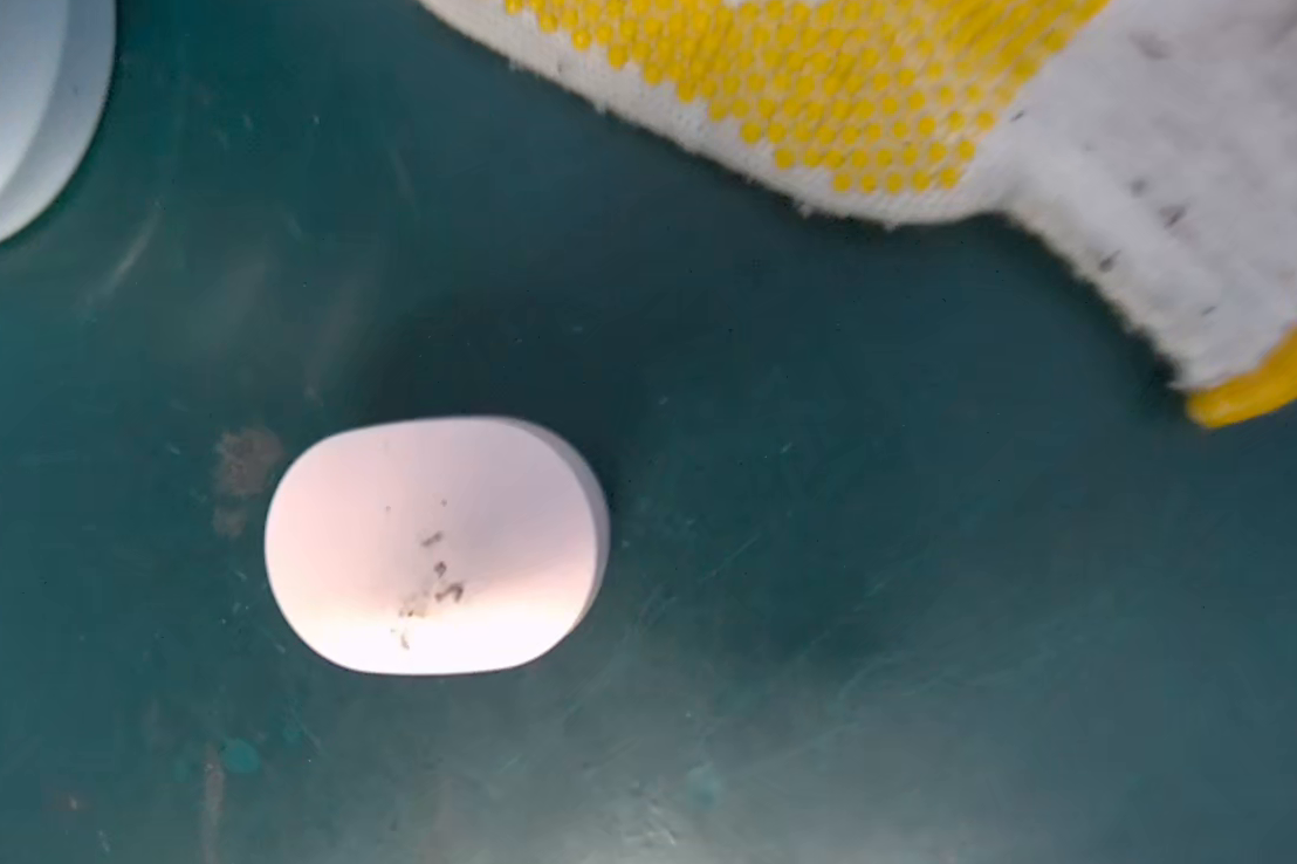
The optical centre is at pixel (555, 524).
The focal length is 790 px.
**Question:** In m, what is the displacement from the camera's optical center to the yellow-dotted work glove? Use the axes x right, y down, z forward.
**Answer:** (0.069, -0.062, 0.120)

